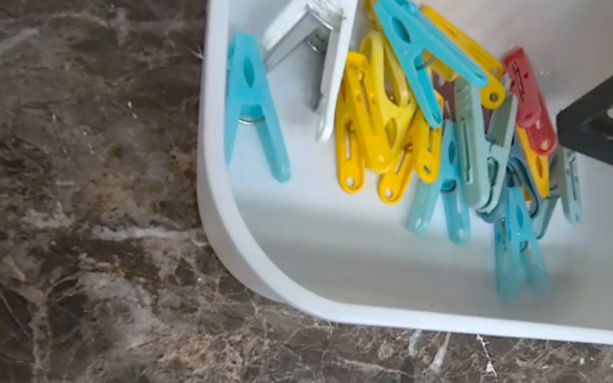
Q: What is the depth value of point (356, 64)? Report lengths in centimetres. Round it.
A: Roughly 25 cm from the viewpoint.
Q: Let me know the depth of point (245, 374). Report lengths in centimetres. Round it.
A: Somewhere near 21 cm.
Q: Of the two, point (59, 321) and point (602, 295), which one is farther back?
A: That's point (602, 295).
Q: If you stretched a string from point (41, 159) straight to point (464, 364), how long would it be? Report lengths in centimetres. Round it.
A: My estimate is 20 cm.
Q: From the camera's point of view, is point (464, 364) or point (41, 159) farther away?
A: Point (464, 364) is deeper.
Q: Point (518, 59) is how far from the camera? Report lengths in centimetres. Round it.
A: I'd estimate 29 cm.
